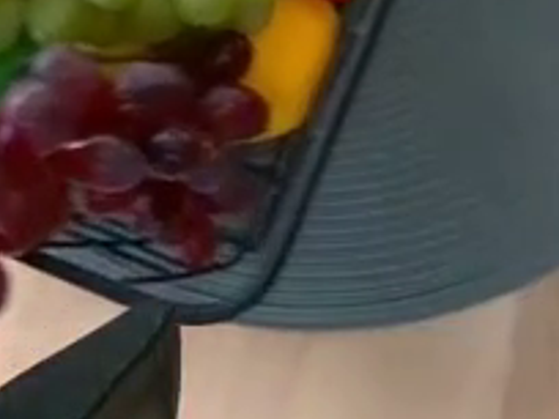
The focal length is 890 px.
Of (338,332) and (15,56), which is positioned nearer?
(15,56)

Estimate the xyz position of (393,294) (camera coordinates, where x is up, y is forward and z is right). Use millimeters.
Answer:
(-32, 332, 43)

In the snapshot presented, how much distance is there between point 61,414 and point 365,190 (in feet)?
0.89

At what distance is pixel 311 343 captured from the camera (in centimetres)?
33.4

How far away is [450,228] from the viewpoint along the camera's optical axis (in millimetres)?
333

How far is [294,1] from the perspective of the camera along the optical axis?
30.5 cm

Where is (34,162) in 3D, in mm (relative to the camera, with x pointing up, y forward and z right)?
(11, 210, -57)

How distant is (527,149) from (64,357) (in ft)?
0.90

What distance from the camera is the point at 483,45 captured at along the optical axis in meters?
0.34

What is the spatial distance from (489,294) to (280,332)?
0.259 ft

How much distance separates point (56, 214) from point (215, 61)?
8.2cm

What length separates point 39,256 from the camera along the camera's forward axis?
21.8 cm

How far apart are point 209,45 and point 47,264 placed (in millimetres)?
95

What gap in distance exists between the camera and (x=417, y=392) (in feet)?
1.07

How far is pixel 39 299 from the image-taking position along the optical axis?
0.35 metres

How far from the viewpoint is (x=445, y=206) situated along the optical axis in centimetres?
33.4

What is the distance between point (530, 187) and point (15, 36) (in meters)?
0.19

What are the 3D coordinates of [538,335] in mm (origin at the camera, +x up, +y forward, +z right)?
(-46, 323, 95)

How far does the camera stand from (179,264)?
28.0cm
